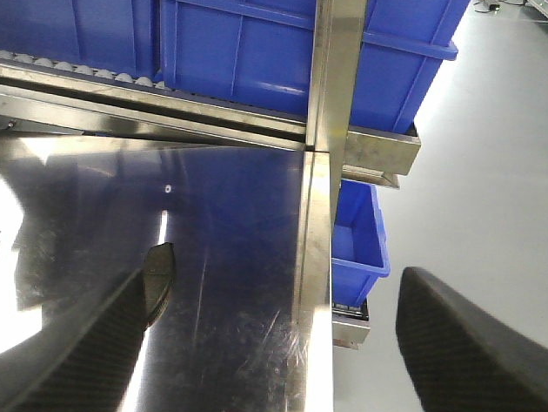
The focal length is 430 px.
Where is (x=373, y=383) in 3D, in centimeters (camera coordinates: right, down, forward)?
(27.0, 48.1, 119.1)

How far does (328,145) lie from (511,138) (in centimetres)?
177.0

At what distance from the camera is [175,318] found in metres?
0.447

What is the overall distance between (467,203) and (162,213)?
1.497m

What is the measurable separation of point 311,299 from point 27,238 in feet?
1.139

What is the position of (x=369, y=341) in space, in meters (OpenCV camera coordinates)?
(0.275, 0.389, 1.259)

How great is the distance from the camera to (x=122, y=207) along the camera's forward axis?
57.1 cm

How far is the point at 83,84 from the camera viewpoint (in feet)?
2.290

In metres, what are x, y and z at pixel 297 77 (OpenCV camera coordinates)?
(0.040, -0.216, 0.714)

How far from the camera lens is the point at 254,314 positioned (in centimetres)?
45.5

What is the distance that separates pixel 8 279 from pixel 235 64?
45.4 cm

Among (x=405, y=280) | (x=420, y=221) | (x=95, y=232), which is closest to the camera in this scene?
(x=405, y=280)

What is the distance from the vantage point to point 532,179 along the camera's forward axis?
72.67 inches

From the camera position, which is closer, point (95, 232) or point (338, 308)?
point (95, 232)

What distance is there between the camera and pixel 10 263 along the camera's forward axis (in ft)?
1.616

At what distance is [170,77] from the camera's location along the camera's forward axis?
73.8 centimetres

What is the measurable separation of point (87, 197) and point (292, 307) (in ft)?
1.056

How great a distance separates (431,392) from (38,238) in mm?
532

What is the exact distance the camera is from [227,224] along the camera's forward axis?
0.557 metres

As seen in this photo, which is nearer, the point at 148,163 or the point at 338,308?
the point at 148,163

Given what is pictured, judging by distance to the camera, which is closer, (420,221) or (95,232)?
(95,232)

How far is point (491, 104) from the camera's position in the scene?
232.5cm

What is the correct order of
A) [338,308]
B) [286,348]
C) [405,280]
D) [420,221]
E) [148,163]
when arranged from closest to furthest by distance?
1. [405,280]
2. [286,348]
3. [148,163]
4. [338,308]
5. [420,221]
